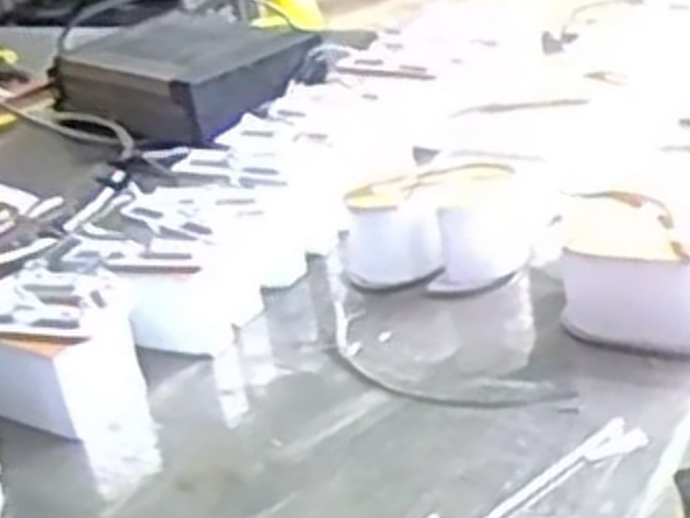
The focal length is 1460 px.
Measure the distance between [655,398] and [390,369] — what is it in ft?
0.405

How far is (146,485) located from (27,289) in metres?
0.118

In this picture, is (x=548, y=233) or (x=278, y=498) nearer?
(x=278, y=498)

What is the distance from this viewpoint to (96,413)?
2.075 ft

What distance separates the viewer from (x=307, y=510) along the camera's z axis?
0.559 metres

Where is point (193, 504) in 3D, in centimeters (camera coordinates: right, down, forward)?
(-6.0, 9.7, 57.7)

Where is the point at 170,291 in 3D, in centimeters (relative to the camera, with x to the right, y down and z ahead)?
(-8.1, 1.5, 67.8)

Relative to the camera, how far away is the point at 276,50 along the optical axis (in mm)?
982

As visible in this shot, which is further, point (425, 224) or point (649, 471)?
point (425, 224)

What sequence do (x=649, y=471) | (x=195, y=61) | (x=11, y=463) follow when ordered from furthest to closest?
(x=195, y=61) → (x=11, y=463) → (x=649, y=471)

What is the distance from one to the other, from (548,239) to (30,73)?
1.902 ft

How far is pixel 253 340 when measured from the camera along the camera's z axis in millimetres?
704

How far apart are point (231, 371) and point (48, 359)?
90 mm

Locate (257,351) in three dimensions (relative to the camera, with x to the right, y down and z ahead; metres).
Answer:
(-0.041, 0.044, 0.694)

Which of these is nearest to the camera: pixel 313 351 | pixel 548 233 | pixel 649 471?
pixel 649 471

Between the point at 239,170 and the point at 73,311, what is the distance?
0.152 meters

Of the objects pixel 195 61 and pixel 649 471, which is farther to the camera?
pixel 195 61

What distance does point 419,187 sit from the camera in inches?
28.08

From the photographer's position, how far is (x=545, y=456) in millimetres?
562

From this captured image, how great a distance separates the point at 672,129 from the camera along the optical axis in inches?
32.78

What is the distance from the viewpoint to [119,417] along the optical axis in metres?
0.637

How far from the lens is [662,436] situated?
565 mm

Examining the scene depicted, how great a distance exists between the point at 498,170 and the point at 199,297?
0.520ft
